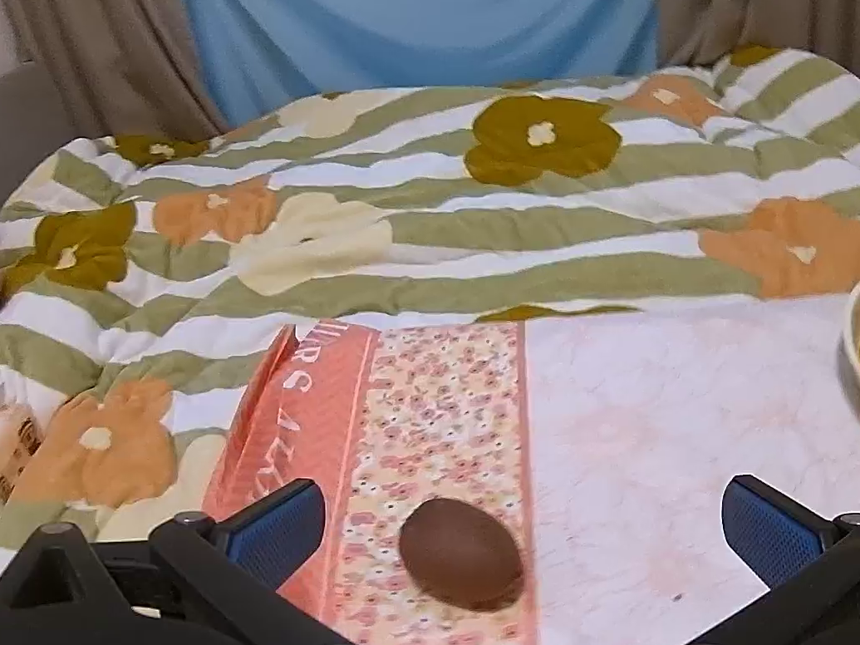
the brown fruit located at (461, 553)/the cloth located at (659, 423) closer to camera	the brown fruit
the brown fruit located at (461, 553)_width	6.6 centimetres
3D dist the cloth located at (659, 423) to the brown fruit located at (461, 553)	15.1 centimetres
